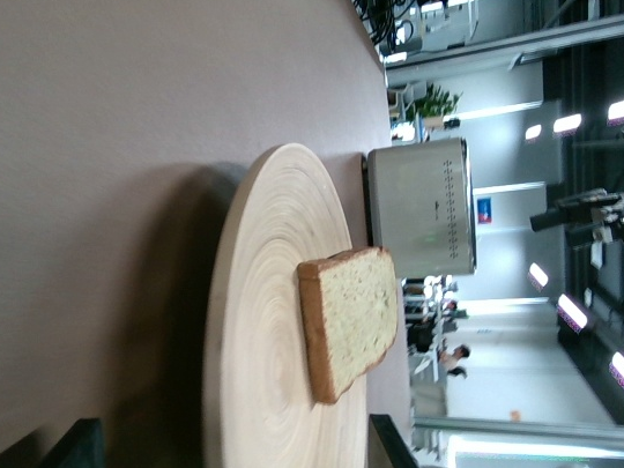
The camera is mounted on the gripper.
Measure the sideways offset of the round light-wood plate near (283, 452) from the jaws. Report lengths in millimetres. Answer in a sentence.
The lateral shift required before the jaws line up with the round light-wood plate near (283, 452) is 22 mm right.
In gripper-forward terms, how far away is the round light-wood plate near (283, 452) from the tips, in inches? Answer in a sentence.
Along the tool axis, the round light-wood plate near (283, 452) sits beyond the tool tip by 5.0 in.
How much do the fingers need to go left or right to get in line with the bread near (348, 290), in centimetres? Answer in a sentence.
Compared with the fingertips, the bread near (348, 290) sits off to the side by 7.8 cm right.
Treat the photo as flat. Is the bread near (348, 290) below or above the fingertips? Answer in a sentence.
In the photo, the bread near (348, 290) is above the fingertips.
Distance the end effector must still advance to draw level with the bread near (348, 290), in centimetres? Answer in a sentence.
The remaining forward travel before the fingers are even with the bread near (348, 290) is 20.9 cm.
